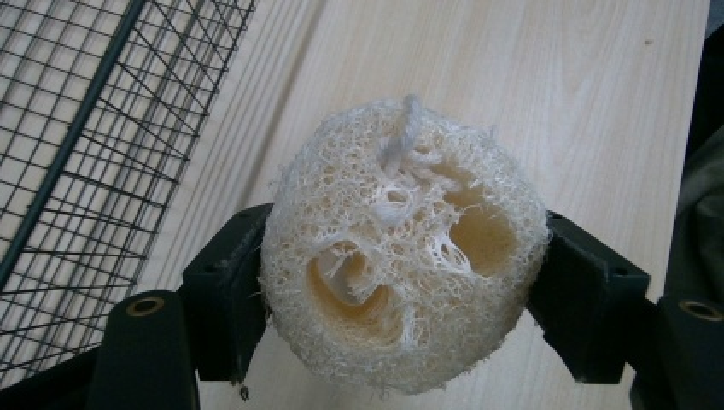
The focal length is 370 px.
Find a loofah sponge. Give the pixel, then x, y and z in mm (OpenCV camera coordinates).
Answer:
[402,248], at (8, 8, 73)

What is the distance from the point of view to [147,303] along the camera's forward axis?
6.6 centimetres

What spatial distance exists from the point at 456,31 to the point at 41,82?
8.99 inches

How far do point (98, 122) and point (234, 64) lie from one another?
77 mm

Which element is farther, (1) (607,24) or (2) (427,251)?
(1) (607,24)

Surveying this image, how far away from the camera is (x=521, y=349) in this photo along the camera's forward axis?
7.19 inches

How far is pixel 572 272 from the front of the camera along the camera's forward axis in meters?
0.074

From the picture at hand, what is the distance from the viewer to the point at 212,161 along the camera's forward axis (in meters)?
0.193

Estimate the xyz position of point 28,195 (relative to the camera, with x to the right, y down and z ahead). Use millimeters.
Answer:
(-170, -5, 187)

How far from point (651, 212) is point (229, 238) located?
0.714 feet

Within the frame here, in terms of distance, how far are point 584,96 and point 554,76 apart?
0.021 meters

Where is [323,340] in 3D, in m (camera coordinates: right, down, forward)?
(-0.008, 0.027, 0.073)

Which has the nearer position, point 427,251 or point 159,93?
point 427,251

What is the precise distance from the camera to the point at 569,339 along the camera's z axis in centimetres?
7.5

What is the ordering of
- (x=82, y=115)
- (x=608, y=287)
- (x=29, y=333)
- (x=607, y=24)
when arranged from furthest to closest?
(x=607, y=24)
(x=29, y=333)
(x=82, y=115)
(x=608, y=287)

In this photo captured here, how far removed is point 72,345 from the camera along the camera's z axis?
0.575 ft

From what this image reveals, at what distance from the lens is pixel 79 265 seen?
0.182 meters

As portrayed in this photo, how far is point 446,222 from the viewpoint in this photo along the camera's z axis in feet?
0.245
